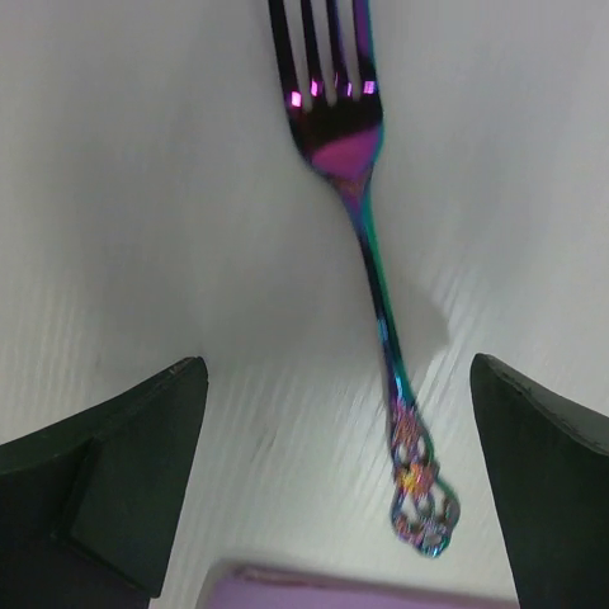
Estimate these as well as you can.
How far the fingers are from the fork? Straight-line range from the fingertips to the fork: 67 mm.
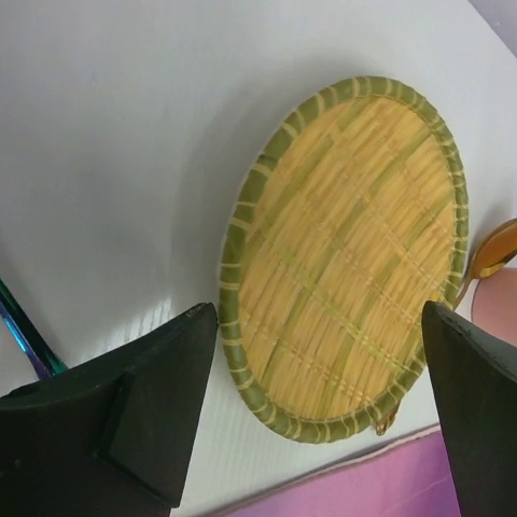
How far the fingers are from the round yellow woven coaster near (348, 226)? Straight-line range from the fingertips to the round yellow woven coaster: 72 mm.
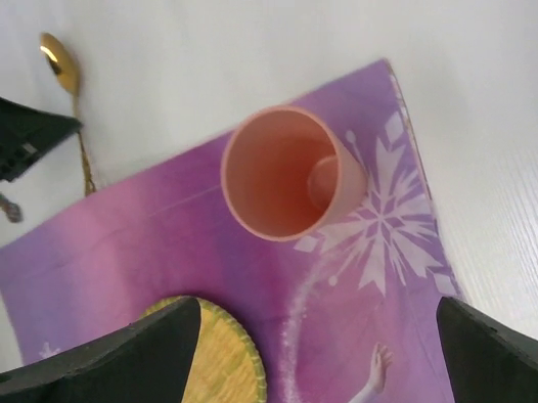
How far the fingers are from the salmon-pink cup? Straight-line range from the fingertips to the salmon-pink cup: 224 mm.
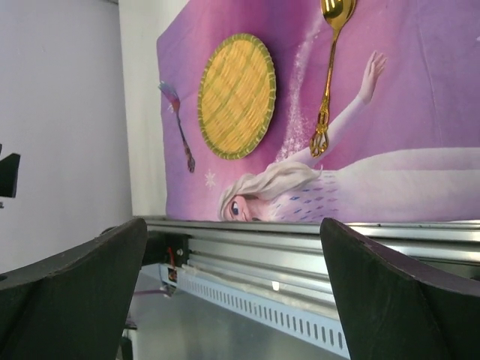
How far the fingers are from the woven plate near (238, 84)? Straight-line range from the fingertips to the woven plate: 329 mm.
